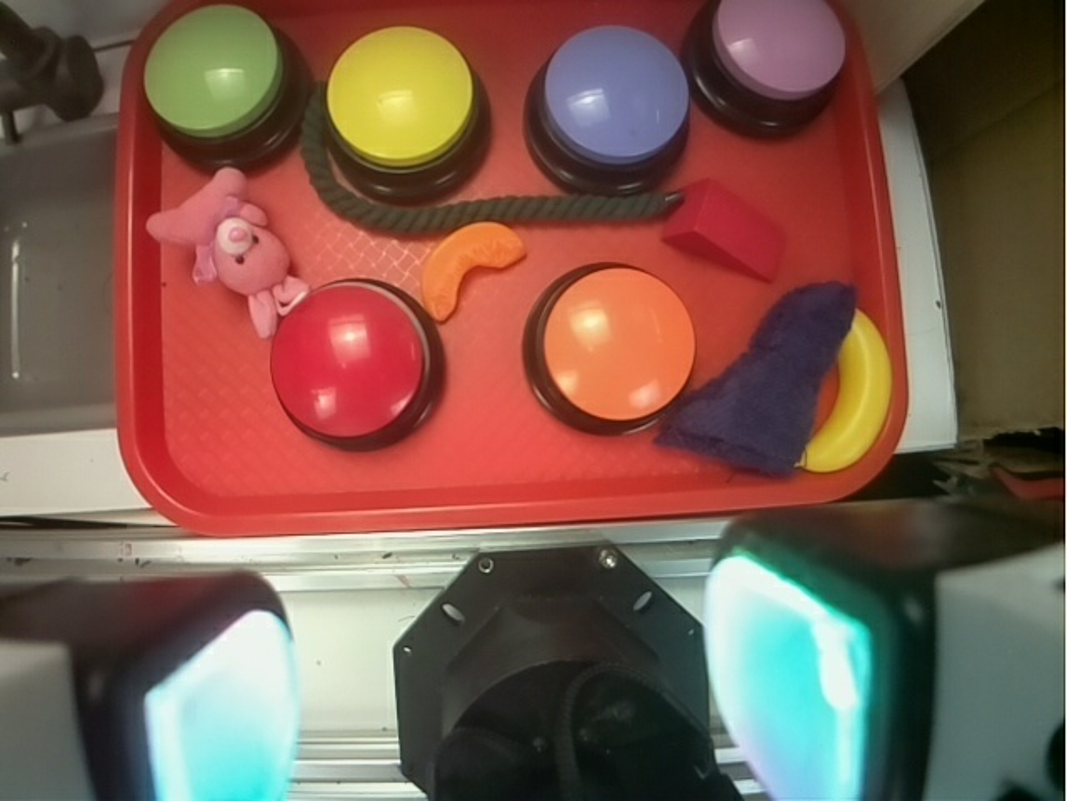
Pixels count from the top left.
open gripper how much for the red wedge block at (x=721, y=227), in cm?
3.5

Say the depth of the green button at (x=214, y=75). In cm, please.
25.3

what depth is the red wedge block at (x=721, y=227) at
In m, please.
0.272

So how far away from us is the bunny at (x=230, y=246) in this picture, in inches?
9.9

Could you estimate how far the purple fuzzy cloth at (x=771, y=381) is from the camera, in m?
0.261

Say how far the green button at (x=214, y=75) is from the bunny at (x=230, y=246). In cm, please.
8.6

